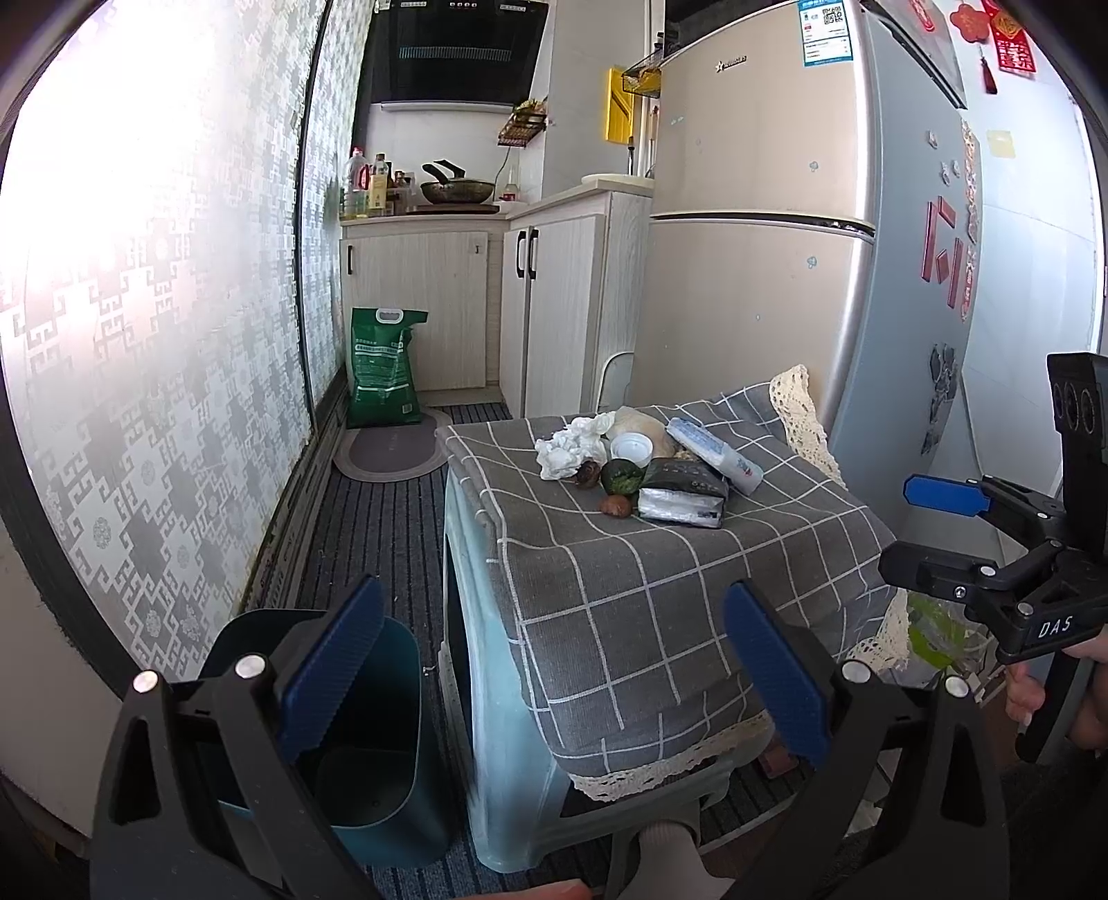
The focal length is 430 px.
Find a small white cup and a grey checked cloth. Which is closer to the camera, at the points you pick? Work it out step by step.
Small white cup: pixel (632, 446), depth ≈ 30.8 cm
Grey checked cloth: pixel (645, 574), depth ≈ 20.3 cm
Depths: 20.3 < 30.8
Closer: grey checked cloth
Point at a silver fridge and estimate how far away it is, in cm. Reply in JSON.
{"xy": [762, 208], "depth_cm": 35.4}
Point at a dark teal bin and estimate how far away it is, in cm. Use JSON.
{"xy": [388, 748], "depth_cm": 45.9}
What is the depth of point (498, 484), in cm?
24.0
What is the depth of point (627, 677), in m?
0.183
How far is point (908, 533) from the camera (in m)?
0.518
